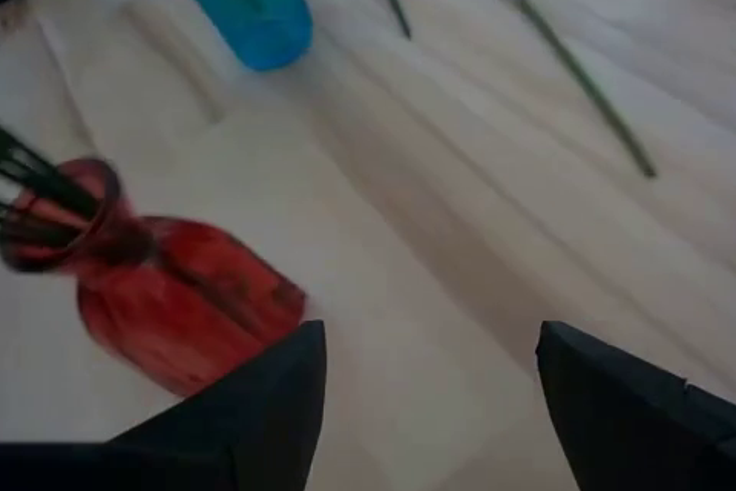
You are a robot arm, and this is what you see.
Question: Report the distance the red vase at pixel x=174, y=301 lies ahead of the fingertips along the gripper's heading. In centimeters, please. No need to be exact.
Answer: 5 cm

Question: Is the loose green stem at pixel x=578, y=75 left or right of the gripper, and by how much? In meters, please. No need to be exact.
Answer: Right by 0.09 m

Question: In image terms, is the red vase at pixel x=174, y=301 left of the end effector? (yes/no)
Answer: Yes

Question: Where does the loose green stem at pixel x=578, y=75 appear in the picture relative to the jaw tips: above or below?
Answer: Above

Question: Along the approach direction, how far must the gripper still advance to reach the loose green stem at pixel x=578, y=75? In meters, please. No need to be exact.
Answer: 0.18 m

